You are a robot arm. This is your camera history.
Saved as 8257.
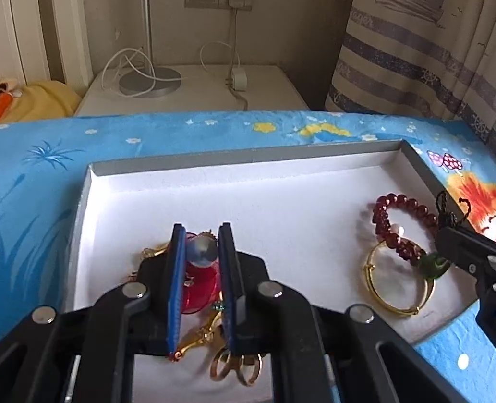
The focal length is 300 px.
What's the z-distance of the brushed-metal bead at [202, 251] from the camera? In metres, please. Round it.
0.11 metres
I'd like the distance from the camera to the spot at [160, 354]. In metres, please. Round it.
0.06 metres
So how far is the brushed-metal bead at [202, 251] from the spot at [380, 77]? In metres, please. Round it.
0.54 metres
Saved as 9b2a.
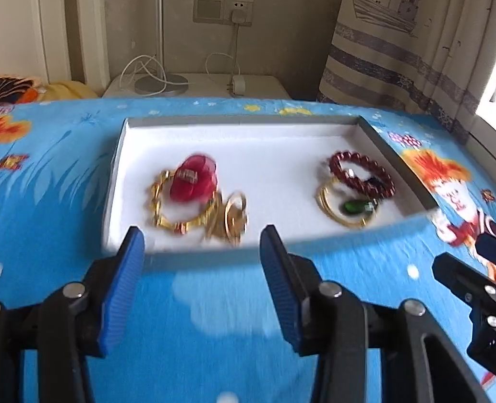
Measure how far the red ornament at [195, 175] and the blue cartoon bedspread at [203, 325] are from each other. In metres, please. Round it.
0.12 metres
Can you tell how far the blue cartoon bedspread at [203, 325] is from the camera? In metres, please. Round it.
0.18 metres
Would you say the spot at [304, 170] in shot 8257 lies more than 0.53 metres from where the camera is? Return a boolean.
False
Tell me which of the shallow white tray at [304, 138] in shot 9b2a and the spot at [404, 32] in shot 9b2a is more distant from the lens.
The spot at [404, 32] in shot 9b2a
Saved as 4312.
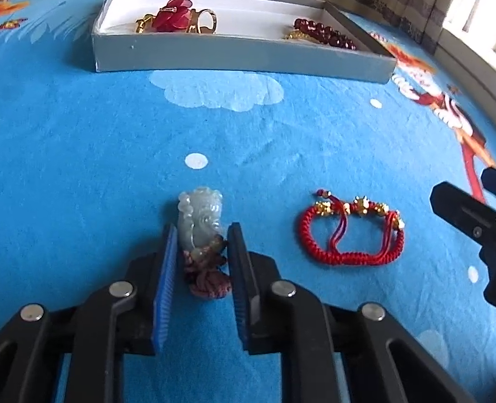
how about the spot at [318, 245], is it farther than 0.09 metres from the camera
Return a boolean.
True
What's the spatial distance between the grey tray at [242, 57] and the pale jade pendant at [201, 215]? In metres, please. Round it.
0.15 metres
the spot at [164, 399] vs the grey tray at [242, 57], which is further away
The grey tray at [242, 57]
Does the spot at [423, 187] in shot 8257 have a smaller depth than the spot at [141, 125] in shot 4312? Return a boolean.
False
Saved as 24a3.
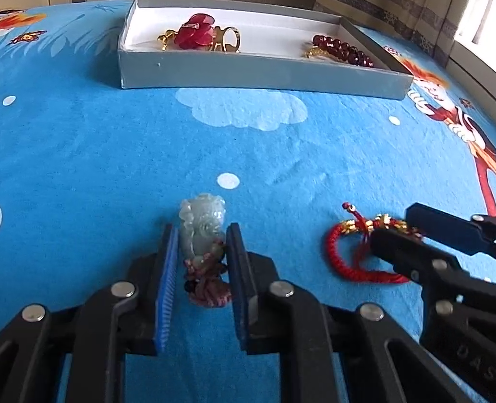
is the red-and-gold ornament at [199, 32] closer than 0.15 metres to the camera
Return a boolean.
False
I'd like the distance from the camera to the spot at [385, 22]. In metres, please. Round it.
0.58 metres
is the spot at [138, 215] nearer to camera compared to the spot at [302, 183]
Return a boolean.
True
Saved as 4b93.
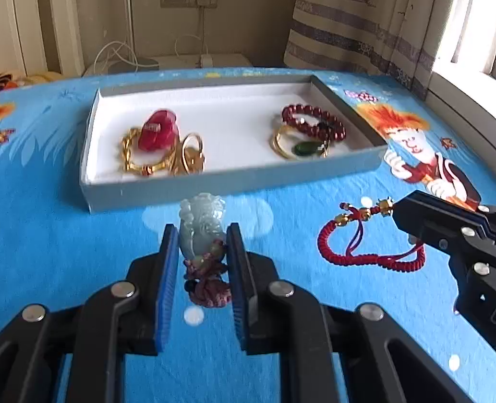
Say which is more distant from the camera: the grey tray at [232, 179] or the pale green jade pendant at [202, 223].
The grey tray
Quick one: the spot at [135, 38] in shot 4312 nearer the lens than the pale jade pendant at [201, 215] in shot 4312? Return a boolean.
False
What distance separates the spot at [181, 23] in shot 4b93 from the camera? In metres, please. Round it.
0.77 metres
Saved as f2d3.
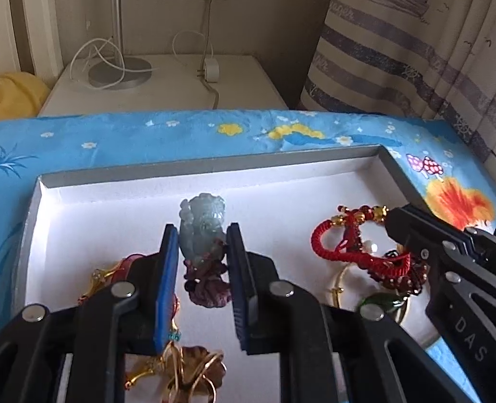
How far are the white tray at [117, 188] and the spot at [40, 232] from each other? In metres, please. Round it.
0.06 metres
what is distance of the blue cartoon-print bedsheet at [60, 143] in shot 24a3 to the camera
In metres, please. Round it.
0.16 metres
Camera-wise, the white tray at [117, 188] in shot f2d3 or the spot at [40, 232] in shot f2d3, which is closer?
The spot at [40, 232] in shot f2d3
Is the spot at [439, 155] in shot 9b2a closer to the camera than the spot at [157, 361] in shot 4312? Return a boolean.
False
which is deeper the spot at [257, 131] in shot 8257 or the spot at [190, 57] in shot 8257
The spot at [190, 57] in shot 8257
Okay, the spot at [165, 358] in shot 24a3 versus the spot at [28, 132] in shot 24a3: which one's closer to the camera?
The spot at [165, 358] in shot 24a3
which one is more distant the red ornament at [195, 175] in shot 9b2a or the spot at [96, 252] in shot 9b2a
The red ornament at [195, 175] in shot 9b2a
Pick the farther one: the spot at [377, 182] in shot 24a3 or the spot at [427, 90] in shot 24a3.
The spot at [427, 90] in shot 24a3
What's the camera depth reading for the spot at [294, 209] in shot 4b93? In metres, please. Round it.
0.25 metres
